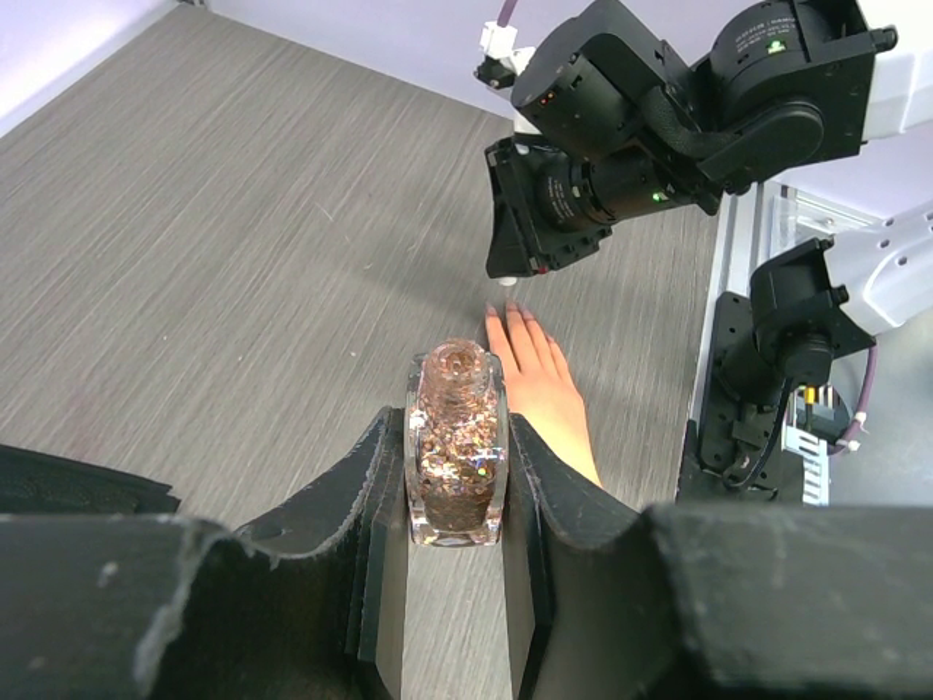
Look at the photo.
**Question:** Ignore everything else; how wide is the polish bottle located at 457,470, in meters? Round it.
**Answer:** Something like 0.02 m.

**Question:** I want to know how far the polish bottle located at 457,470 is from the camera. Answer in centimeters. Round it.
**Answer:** Estimated at 11 cm.

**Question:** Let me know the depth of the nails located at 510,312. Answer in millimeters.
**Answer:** Depth: 513 mm.

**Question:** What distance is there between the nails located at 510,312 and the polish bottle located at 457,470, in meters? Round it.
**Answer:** They're about 0.41 m apart.

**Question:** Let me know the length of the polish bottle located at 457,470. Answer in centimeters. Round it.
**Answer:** 4 cm.

